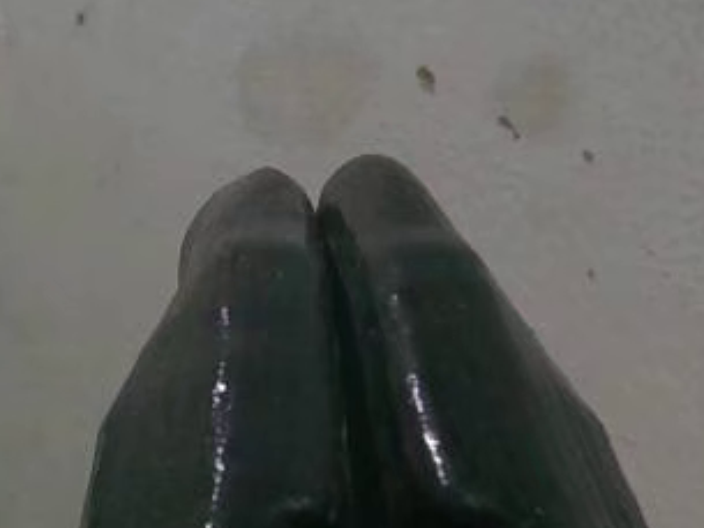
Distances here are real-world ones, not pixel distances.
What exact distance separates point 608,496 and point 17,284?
0.573 metres

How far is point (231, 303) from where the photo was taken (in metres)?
0.069

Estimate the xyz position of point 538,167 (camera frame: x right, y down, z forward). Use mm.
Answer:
(54, -29, 280)

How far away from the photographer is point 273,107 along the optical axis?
0.361 m

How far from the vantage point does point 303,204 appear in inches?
3.53

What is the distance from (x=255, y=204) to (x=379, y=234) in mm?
15

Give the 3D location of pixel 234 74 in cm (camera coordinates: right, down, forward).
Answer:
(-4.8, -7.8, 37.5)

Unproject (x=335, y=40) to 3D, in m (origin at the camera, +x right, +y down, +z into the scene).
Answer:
(-0.006, -0.080, 0.329)

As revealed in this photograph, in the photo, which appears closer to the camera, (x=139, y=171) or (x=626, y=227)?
(x=626, y=227)

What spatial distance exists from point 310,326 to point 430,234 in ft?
0.047

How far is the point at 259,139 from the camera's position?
0.371 metres

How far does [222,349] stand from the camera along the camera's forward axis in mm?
66

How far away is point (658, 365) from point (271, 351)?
0.725 ft

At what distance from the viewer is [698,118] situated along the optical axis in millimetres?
244

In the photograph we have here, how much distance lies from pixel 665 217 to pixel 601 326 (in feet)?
0.126

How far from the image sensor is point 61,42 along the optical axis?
48.4 cm

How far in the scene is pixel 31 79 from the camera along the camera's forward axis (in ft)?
1.704

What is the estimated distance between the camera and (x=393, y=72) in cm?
31.2

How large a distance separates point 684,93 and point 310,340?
0.203 metres
